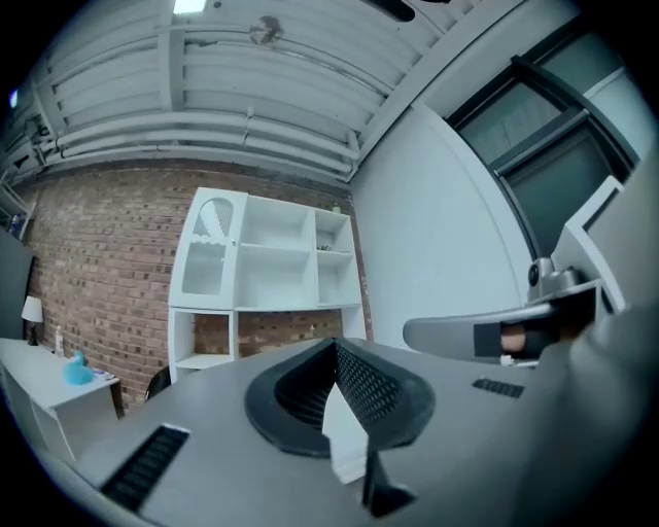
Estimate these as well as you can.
### Which is the closer of the two, the spot at (387, 251) or the spot at (405, 286)?
It looks like the spot at (405, 286) is nearer.

### Which is the closer of the two, the spot at (341, 290) or the spot at (278, 178)?
It looks like the spot at (341, 290) is nearer.

### Which is the closer of the two, the spot at (245, 269) or the spot at (244, 175)?
It looks like the spot at (245, 269) is nearer.

### How far is the spot at (245, 269) to the spot at (341, 290)?
The distance is about 65.6 cm.

### How far away from the viewer does the spot at (410, 150) sit?
Close to 95.5 cm.

